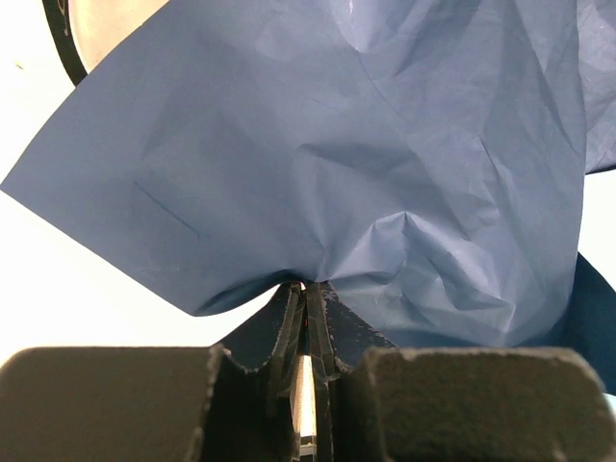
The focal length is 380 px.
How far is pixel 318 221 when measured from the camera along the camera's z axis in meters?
0.146

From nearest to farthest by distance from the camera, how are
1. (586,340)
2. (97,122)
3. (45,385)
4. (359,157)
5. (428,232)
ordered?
(45,385)
(97,122)
(359,157)
(428,232)
(586,340)

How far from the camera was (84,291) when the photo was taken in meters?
0.225

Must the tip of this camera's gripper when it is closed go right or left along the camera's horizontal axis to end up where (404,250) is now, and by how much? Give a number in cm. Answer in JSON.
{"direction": "right", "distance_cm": 4.6}

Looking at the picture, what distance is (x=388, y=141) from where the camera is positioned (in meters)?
0.173

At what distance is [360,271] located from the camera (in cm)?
15.6

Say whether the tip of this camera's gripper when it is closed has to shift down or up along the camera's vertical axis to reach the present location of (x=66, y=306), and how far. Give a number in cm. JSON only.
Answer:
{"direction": "down", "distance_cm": 2.5}

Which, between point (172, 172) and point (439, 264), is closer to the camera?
point (172, 172)

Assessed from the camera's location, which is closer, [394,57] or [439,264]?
[394,57]

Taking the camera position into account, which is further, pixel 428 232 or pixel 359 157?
pixel 428 232

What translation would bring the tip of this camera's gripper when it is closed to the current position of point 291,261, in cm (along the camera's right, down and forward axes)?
(-0.5, -0.8, -1.0)

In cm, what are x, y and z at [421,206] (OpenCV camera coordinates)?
(5.4, -1.5, 18.5)

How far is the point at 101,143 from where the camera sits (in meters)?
0.121

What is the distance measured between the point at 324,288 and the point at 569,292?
0.600 feet

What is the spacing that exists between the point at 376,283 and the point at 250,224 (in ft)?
0.209

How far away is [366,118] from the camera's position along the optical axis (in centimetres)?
16.6

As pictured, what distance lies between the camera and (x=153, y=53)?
12.7cm

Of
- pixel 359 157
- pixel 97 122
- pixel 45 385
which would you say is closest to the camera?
pixel 45 385

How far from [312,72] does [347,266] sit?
0.266ft

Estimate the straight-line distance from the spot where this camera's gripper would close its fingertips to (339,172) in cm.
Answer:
4.6

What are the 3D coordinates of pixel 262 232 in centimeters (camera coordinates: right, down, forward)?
(-1.8, -0.2, 14.0)

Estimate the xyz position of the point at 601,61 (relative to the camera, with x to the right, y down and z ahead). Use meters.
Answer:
(0.147, -0.089, 0.189)

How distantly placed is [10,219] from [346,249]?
185 mm

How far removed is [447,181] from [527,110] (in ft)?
0.192

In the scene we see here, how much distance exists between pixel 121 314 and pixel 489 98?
242mm

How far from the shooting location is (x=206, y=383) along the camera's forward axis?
3.4 centimetres

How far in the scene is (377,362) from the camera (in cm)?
3.9
